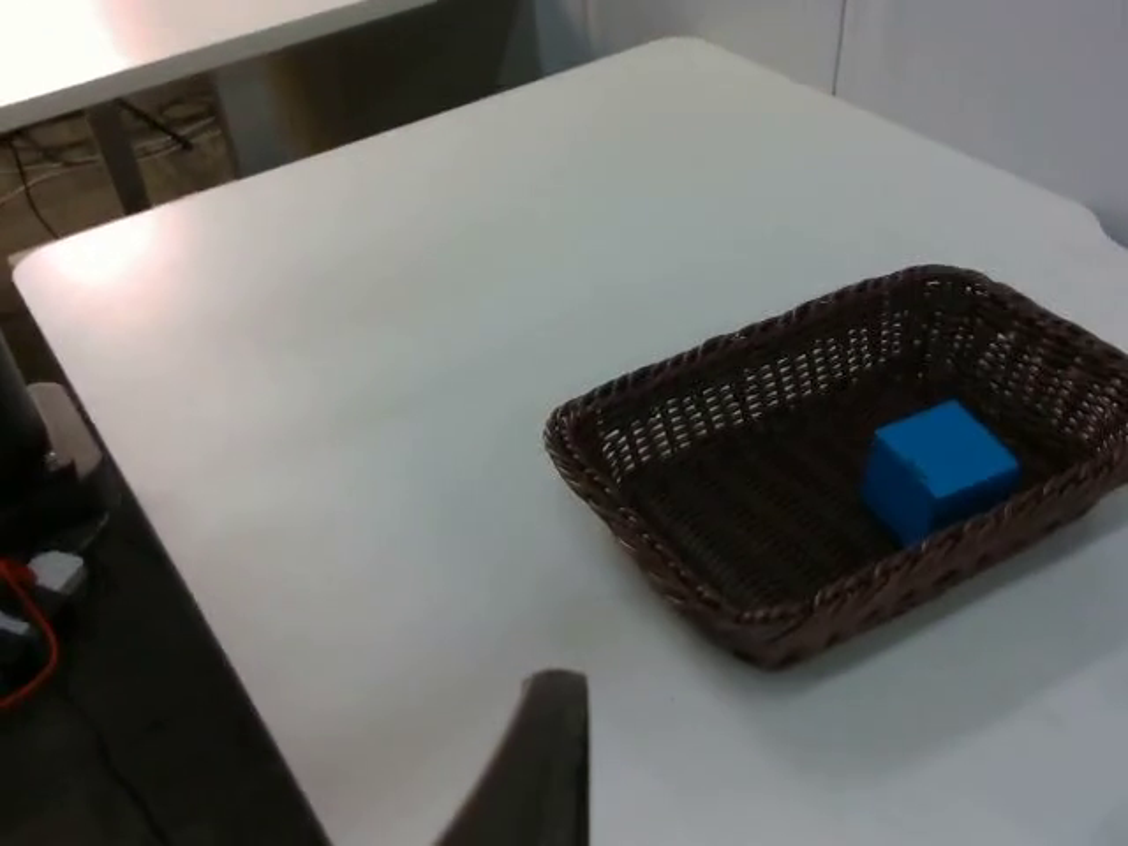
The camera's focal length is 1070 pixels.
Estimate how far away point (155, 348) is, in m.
0.74
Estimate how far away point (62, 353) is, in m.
0.74
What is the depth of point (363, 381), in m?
0.70
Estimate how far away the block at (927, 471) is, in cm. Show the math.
Actual size ≈ 7.2 cm
Edge pixels: (865, 501), (997, 438)
Size in pixels = sqrt((997 - 865)^2 + (501 - 438)^2) = 146 px
Distance = focal length * actual size / size in pixels = 1070 * 7.2 / 146 = 52.8 cm
